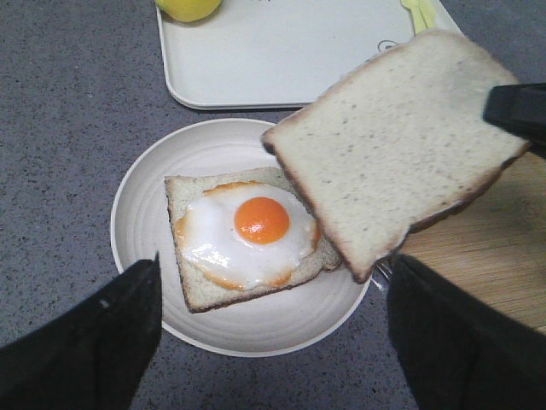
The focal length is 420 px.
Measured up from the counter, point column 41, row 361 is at 0.223 m.
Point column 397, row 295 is 0.207 m above the counter.
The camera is 0.300 m above the counter.
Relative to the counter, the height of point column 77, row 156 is 0.000 m.
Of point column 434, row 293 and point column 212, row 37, point column 212, row 37 is lower.
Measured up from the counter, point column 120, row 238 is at 0.022 m.
